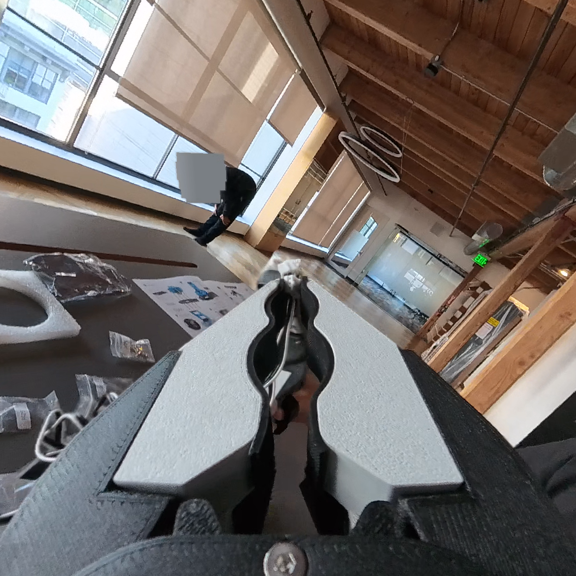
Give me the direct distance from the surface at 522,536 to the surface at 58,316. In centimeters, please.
49.4 centimeters
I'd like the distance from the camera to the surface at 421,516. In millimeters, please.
56 millimeters
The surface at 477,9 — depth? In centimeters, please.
326.4 centimeters
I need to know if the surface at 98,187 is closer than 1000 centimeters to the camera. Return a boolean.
true
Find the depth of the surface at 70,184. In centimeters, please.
377.6 centimeters
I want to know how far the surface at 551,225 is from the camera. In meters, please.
4.642 meters
